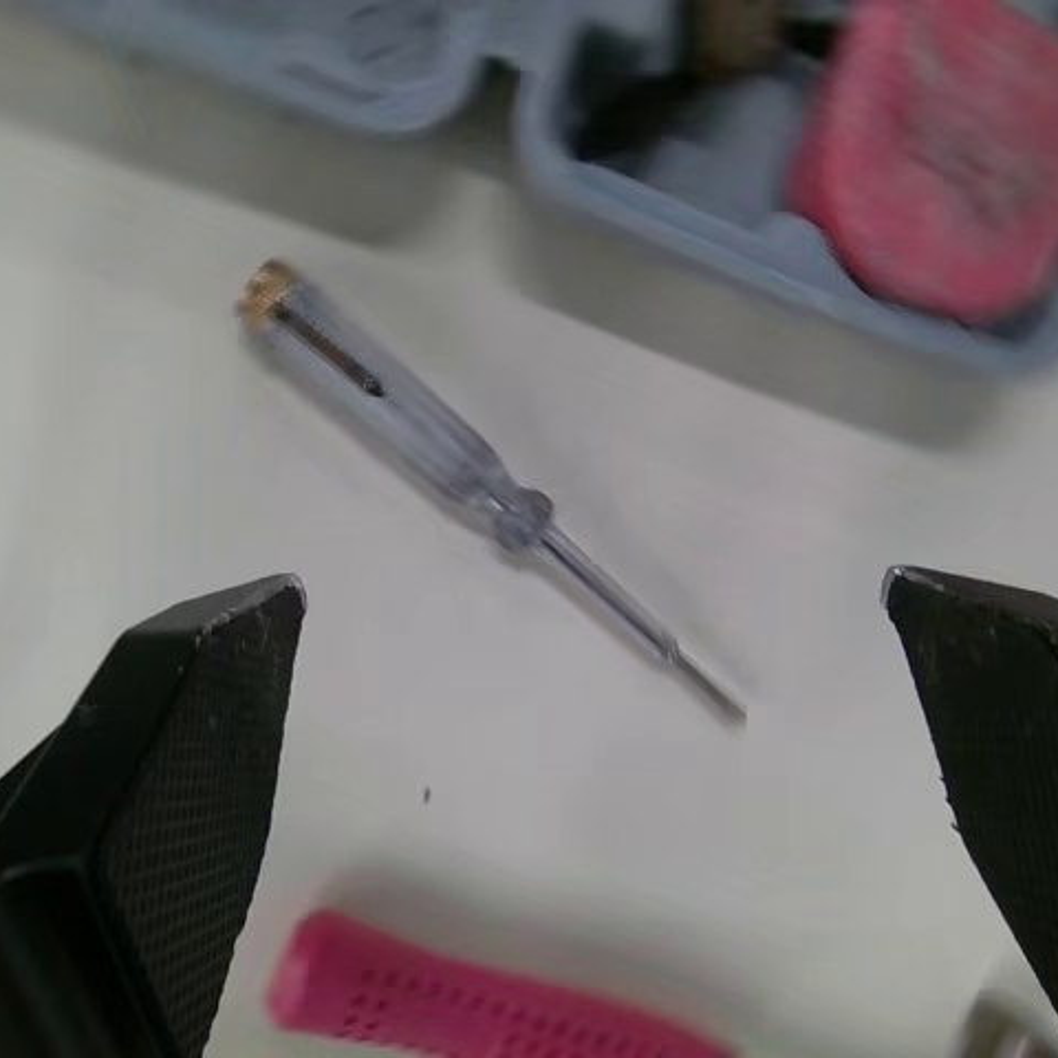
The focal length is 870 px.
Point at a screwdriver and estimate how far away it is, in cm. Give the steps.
Pixel: (292, 320)
Endpoints: (249, 283), (731, 720)
Apparent span = √((731 − 249)² + (720 − 283)²) = 651 px
Physical span ≈ 12.4 cm
Distance = focal length × physical span / apparent span = 870 × 12.4 / 651 = 16.6 cm
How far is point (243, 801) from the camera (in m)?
0.08
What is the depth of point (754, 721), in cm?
17.6
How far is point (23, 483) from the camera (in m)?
0.15
